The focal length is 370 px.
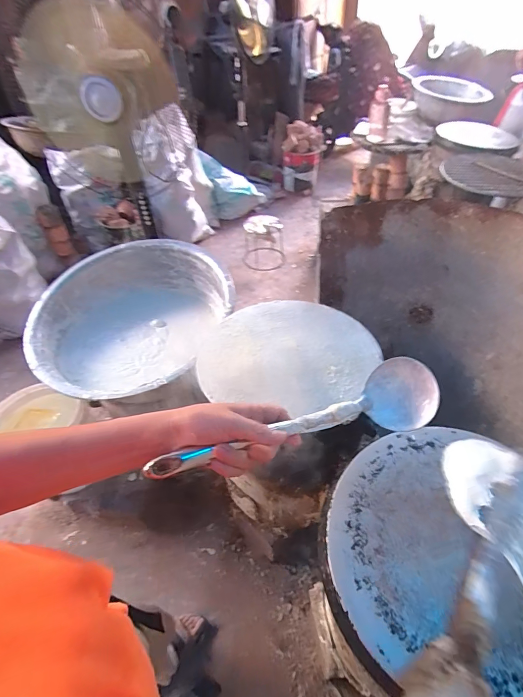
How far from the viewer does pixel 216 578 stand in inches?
47.77

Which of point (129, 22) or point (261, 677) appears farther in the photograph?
point (129, 22)

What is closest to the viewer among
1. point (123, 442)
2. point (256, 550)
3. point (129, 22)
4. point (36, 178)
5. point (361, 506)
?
point (123, 442)

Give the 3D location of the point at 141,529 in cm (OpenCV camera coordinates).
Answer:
(-42.4, 66.2, 132.2)

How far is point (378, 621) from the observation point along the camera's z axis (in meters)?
0.414

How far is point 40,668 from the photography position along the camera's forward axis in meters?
0.210

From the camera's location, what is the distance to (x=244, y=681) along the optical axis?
99.5 cm

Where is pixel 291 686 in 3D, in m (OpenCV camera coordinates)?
(0.089, 0.973, 0.975)

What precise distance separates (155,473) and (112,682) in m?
0.149

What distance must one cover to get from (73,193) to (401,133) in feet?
6.410

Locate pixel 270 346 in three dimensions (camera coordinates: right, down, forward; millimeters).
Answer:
(23, 0, 754)

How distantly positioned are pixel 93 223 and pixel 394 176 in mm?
1884

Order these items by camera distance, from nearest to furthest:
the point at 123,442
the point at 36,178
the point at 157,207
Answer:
the point at 123,442
the point at 36,178
the point at 157,207

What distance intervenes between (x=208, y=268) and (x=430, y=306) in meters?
0.682

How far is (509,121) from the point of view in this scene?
205.1cm

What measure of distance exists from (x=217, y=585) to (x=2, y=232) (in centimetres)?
177.0

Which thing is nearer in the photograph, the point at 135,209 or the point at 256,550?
the point at 256,550

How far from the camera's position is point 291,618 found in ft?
3.597

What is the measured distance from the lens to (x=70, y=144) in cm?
230.8

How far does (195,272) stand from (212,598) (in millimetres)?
1077

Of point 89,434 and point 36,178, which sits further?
point 36,178

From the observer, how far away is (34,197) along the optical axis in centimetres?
216.3

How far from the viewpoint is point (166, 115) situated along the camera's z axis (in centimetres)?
248.3
